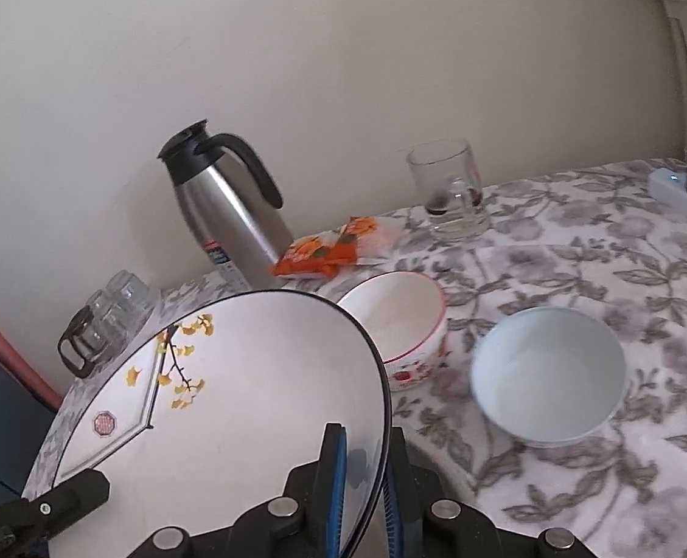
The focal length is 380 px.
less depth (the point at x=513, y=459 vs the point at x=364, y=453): The point at x=364, y=453
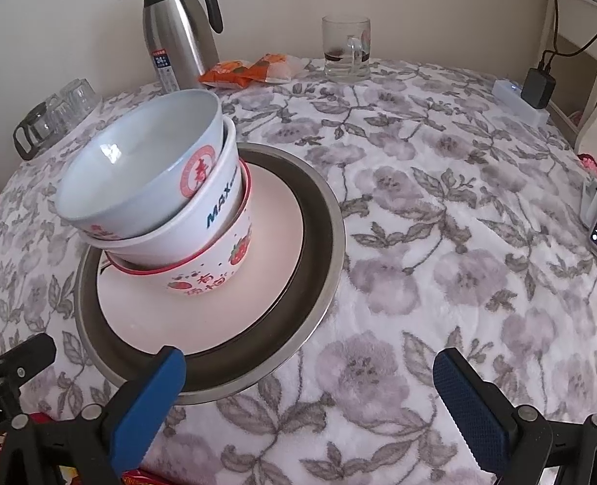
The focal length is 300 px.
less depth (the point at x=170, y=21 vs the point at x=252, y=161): The point at x=252, y=161
